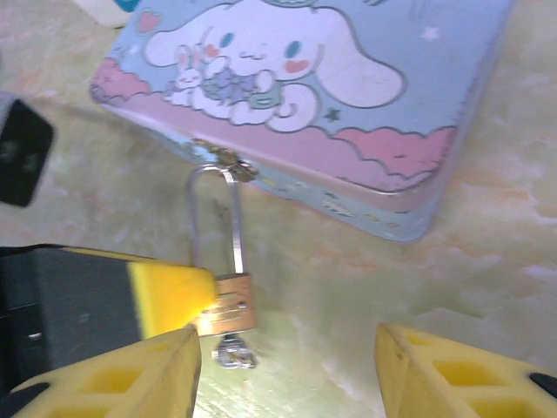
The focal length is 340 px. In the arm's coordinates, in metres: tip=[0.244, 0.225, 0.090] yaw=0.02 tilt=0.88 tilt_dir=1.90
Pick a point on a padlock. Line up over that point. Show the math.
Padlock: at (231, 315)
Where the gripper would land: (346, 344)
Error right in the image ≈ -0.045 m
Error up in the image ≈ 0.013 m
Image right, in the arm's axes = (cos(yaw), sin(yaw)) = (cos(0.02), sin(0.02)) = (1.000, 0.020)
Image up, in the arm's axes = (-sin(yaw), cos(yaw)) = (-0.020, 1.000)
Move = error right × image right + error up × image up = -0.045 × (1.000, 0.020) + 0.013 × (-0.020, 1.000) = (-0.045, 0.012) m
Goal = tip + move = (0.244, 0.225) + (-0.045, 0.012) = (0.199, 0.237) m
Length of the move = √((-0.045)² + 0.012²) = 0.047 m
Lined up before the move (within 0.02 m)? 0.047 ≥ 0.02, so no
